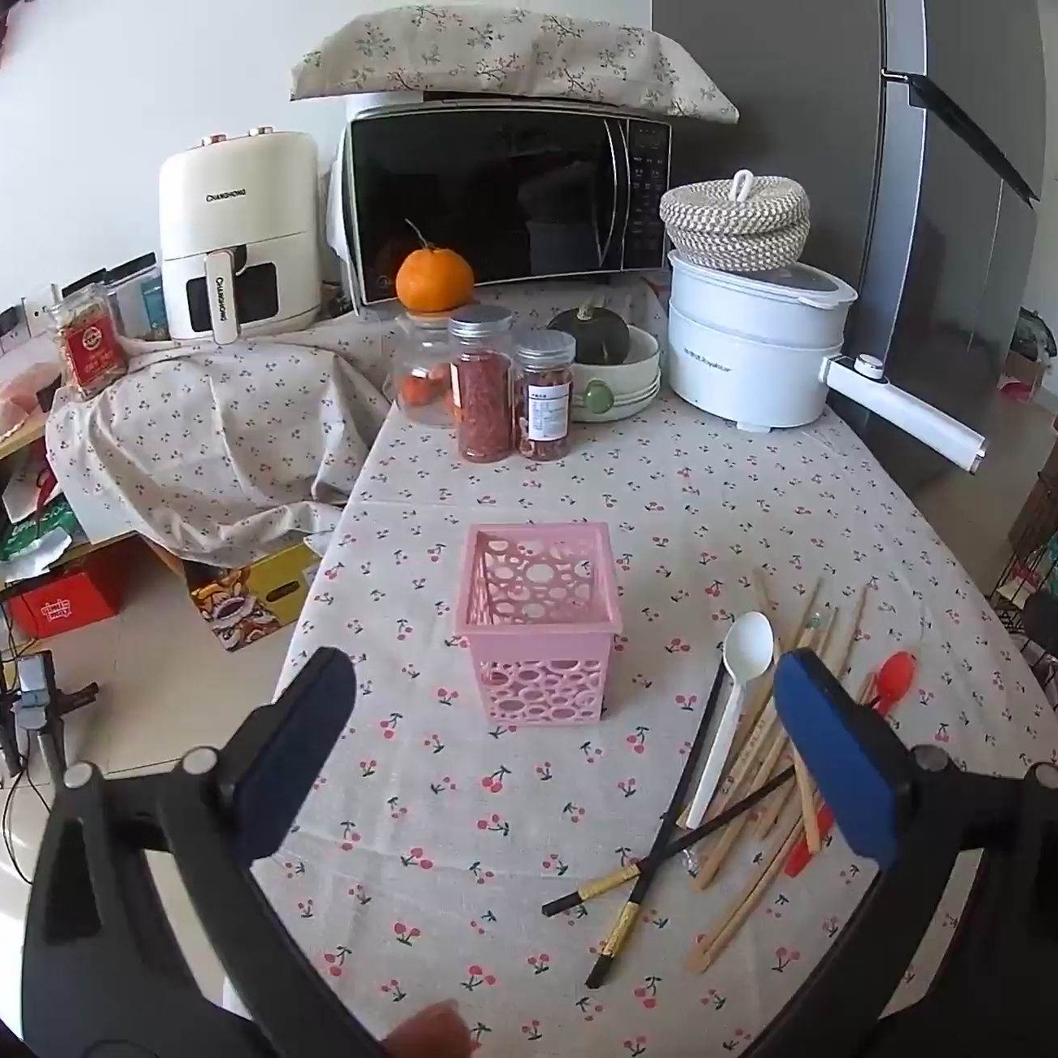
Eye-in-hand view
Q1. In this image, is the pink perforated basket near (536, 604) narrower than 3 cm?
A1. nope

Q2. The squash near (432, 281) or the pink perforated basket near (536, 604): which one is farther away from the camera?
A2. the squash

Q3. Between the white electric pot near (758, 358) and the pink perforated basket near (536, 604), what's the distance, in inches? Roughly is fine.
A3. 14 in

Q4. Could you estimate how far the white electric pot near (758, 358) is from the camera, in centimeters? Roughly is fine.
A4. 49 cm

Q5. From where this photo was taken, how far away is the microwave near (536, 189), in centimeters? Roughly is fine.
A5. 55 cm

